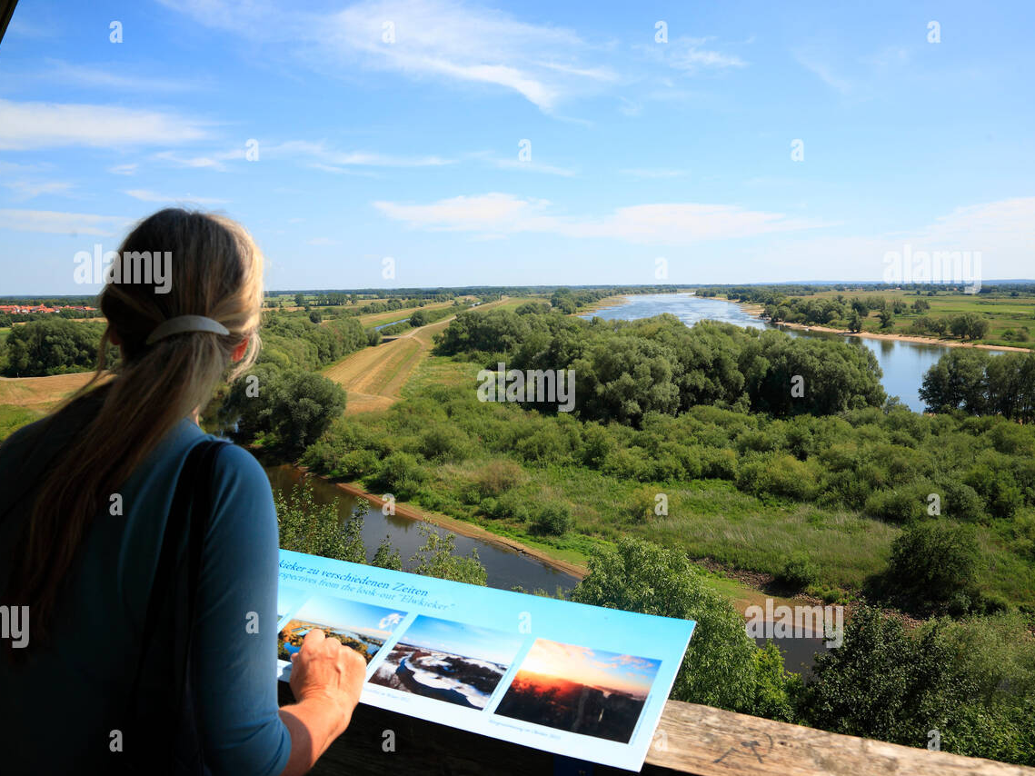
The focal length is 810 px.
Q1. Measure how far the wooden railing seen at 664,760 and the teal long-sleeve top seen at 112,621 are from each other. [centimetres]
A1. Around 61.0 centimetres, point to point.

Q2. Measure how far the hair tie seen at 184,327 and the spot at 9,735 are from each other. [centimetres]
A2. Around 37.5 centimetres, point to point.

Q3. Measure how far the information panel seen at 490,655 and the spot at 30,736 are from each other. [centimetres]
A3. Around 52.9 centimetres, point to point.

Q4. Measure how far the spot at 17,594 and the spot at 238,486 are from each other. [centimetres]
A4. Around 20.3 centimetres, point to point.

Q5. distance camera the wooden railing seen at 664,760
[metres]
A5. The wooden railing seen at 664,760 sits about 0.932 metres away.

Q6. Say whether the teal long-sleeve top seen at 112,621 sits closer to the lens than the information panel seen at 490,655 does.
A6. yes

